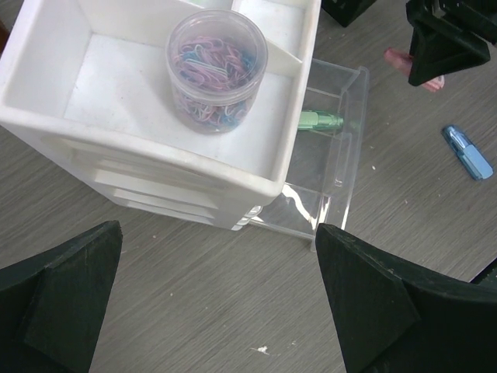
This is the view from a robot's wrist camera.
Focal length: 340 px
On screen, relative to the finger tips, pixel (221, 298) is lower.
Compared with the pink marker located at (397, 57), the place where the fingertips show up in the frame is lower.
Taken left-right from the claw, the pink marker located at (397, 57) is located 20 centimetres right.
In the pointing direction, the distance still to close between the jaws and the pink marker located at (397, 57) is 27 centimetres.
